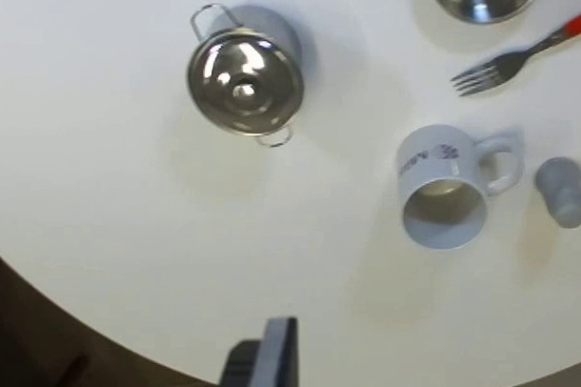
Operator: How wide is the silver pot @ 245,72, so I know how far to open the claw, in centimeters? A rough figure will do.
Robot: Around 9 cm
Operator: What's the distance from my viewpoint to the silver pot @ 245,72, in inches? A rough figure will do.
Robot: Around 22 in
